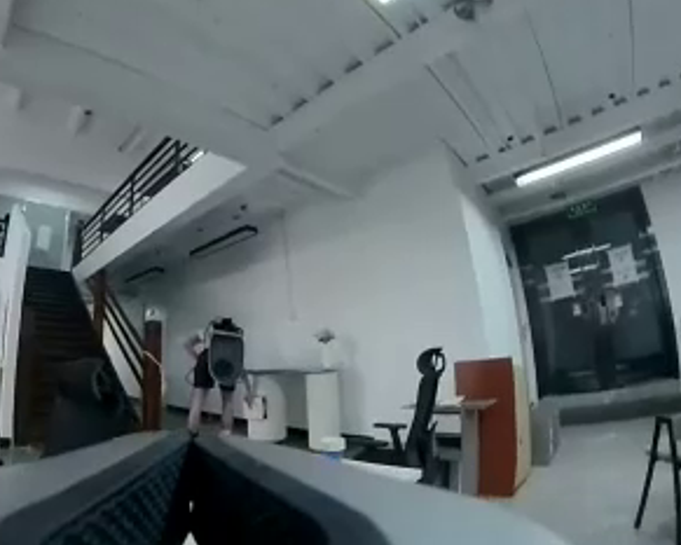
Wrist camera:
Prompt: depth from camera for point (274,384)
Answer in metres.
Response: Close to 3.48 m.

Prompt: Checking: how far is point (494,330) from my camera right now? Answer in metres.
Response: About 3.11 m.

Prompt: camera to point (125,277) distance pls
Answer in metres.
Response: Approximately 4.98 m.

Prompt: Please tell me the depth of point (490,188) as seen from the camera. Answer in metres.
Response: It's 4.30 m away.

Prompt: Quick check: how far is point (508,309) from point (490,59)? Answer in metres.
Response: Best guess: 2.39 m.

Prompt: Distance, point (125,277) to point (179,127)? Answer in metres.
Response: The distance is about 3.98 m.

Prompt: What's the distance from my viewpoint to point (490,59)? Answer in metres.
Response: That's 2.32 m.

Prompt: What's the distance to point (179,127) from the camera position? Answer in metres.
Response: Somewhere near 2.04 m.

